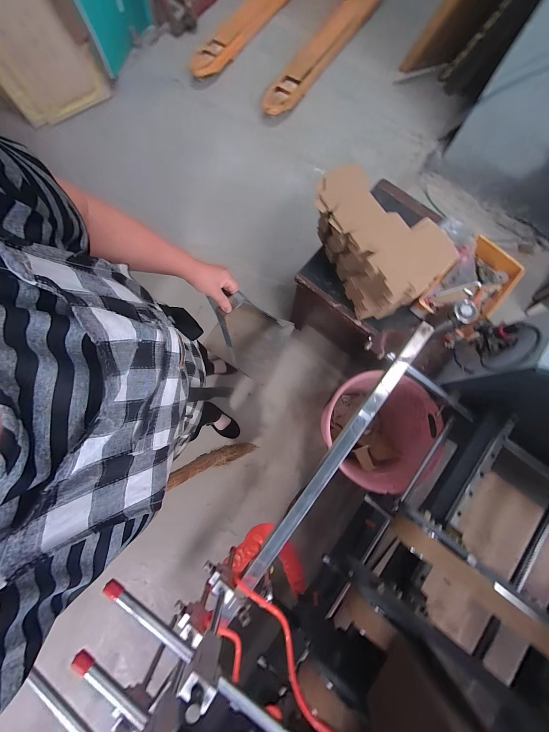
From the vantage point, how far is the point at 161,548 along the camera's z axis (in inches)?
41.18

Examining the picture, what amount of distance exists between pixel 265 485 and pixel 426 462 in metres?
0.676

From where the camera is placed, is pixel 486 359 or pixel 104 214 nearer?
pixel 104 214

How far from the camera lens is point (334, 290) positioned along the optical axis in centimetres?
90.2

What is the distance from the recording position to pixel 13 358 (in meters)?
0.142

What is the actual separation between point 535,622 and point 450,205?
82.82 inches

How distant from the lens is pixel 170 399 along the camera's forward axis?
0.260m

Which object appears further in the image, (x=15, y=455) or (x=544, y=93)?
(x=544, y=93)

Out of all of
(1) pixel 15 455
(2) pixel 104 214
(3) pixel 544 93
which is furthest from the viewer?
(3) pixel 544 93

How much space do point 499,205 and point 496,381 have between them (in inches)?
60.54

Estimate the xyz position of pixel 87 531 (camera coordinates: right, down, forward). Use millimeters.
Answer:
(-143, 126, 189)

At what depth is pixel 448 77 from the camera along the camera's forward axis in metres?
1.755

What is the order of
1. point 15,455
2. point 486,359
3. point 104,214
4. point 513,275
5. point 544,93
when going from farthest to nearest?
point 544,93 > point 513,275 > point 486,359 > point 104,214 > point 15,455

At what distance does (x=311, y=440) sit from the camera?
1.170 m

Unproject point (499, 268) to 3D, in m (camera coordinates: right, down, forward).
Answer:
(0.814, -0.354, 0.896)

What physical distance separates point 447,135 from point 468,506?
2.101 m

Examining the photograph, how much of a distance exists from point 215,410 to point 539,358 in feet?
3.547

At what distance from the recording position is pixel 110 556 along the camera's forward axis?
20.8 centimetres

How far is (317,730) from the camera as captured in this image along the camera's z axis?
364 millimetres

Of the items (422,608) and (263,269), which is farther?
(263,269)

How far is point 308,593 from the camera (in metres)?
0.876

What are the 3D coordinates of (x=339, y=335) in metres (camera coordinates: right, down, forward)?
(0.321, -0.149, 1.220)

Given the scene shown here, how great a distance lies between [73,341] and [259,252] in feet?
5.130
